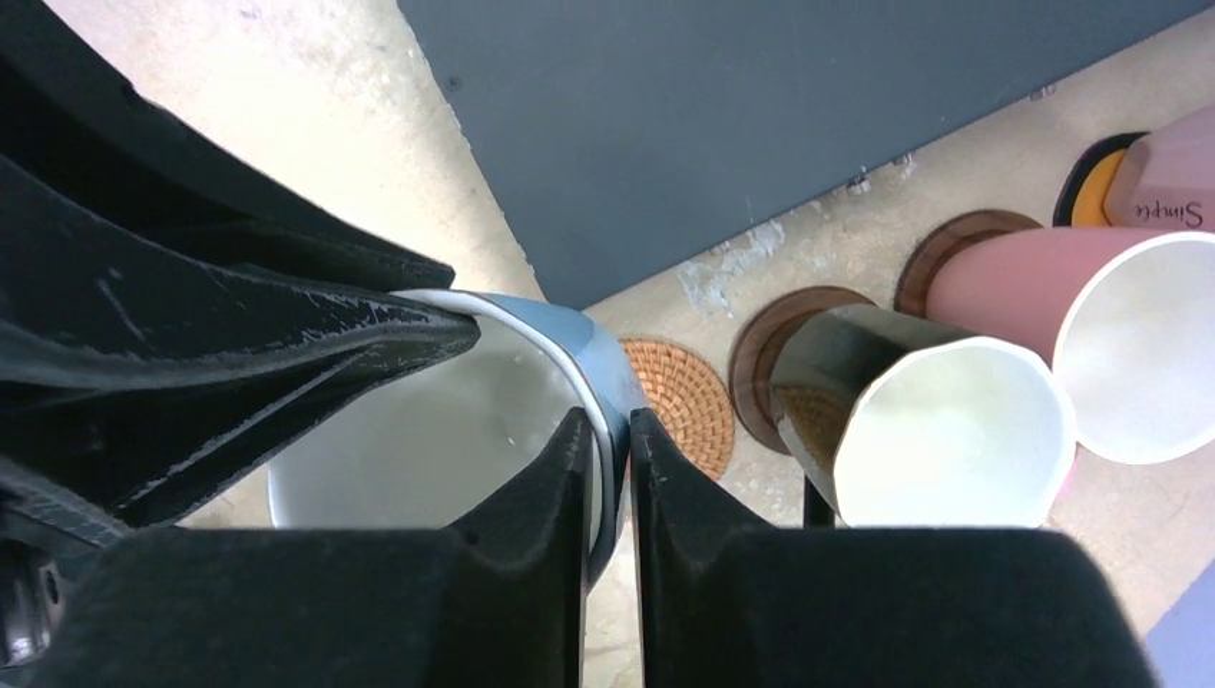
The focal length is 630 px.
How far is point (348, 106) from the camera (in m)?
0.275
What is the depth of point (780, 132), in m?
0.248
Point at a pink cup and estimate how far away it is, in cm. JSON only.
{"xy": [1048, 294], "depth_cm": 21.8}
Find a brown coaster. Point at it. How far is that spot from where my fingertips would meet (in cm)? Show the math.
Where the fingertips would meet: at (612, 417), depth ~ 15.0 cm
Brown coaster: at (980, 225), depth ~ 30.1 cm
Ahead = object depth - fingertip depth = 30.1 - 15.0 = 15.1 cm
Right of the fingertips ~ 17.8 cm
Down from the fingertips ~ -7.8 cm
Distance = sqrt(ahead**2 + right**2 + down**2) = sqrt(15.1**2 + 17.8**2 + (-7.8)**2) = 24.6 cm
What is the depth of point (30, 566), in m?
0.097
